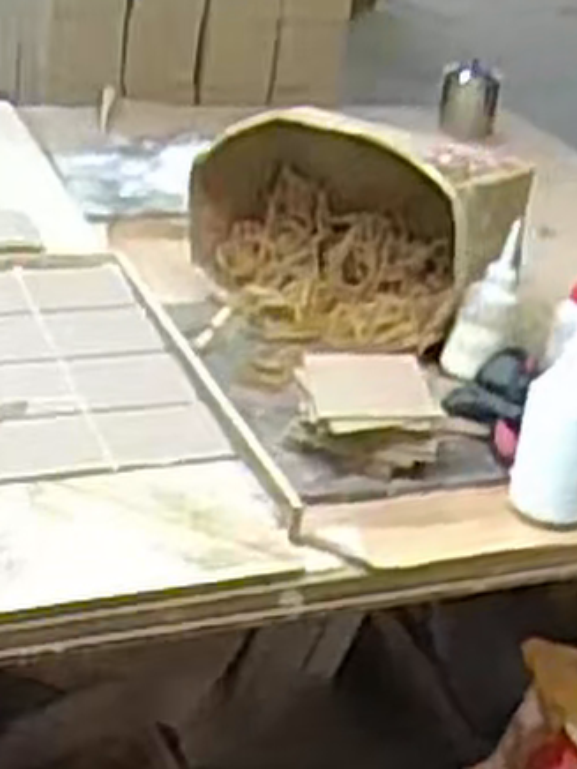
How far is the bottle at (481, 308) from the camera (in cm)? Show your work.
Edge pixels: (522, 219), (455, 378)
Real size ≈ 16.8 cm
Size in the image = sqrt((522 - 455)^2 + (378 - 219)^2) = 173 px
Focal length ≈ 1410 px
Distance from the camera = focal length * real size / size in the image = 1410 * 16.8 / 173 = 136.9 cm
